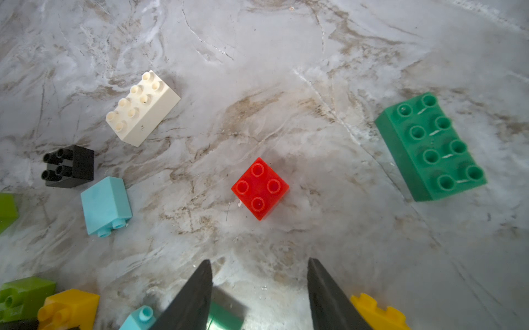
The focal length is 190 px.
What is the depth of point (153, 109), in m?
0.175
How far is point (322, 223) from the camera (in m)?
0.140
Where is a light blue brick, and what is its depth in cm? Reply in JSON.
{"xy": [105, 205], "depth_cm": 16.2}
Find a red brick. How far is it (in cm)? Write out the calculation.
Position in the image: (259, 189)
Edges: (243, 174), (276, 204)
Size in pixels = √((276 - 243)² + (204 - 174)²) = 45 px
Actual size ≈ 3.2 cm
Depth = focal length · actual size / size in pixels = 190 · 3.2 / 45 = 13.5 cm
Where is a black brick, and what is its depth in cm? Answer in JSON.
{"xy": [68, 167], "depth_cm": 17.5}
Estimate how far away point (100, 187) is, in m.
0.168
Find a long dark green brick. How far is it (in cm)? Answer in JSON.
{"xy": [430, 149], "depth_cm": 11.5}
